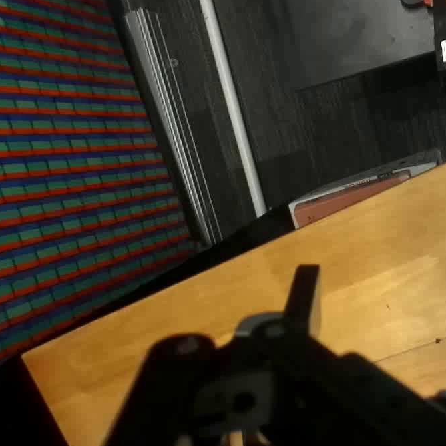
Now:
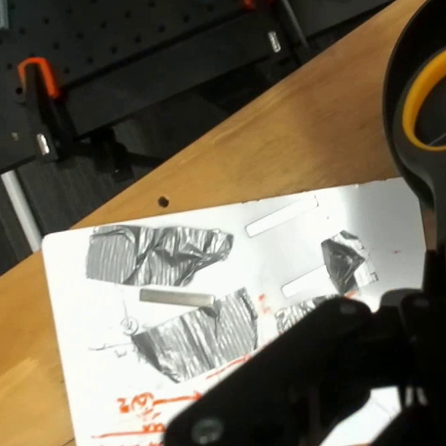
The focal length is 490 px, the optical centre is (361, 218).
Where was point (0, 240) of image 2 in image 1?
[206, 126]
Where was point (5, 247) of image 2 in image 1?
[210, 133]
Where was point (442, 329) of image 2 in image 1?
on the gripper
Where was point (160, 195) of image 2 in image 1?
out of view
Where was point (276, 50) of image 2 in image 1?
out of view
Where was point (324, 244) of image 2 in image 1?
out of view
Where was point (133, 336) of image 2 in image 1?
out of view
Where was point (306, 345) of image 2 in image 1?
on the gripper
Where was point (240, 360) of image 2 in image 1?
out of view
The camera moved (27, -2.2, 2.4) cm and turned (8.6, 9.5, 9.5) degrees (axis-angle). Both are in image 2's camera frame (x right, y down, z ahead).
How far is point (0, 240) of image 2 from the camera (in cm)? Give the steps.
In image 1: (206, 126)
Lens distortion: small
With the camera's turn undone = (206, 126) rotated by (-8.6, -9.5, -9.5) degrees = (106, 232)
Shift in x = 106 - 0 = 106 px
Pixels from centre = 106 - 361 = -255 px
Depth = (focal length × move right - pixels from centre × move ahead) / shift = (490 × 27 - (-255) × 2.4) / 106 = (13230 - (-612)) / 106 = 13842 / 106 = 130.6 cm
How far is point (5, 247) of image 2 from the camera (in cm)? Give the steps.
In image 1: (210, 133)
Lens distortion: small
With the camera's turn undone = (210, 133) rotated by (-8.6, -9.5, -9.5) degrees = (111, 238)
Shift in x = 111 - 5 = 106 px
Pixels from centre = 111 - 361 = -250 px
Depth = (focal length × move right - pixels from centre × move ahead) / shift = (490 × 27 - (-250) × 2.4) / 106 = (13230 - (-600)) / 106 = 13830 / 106 = 130.5 cm
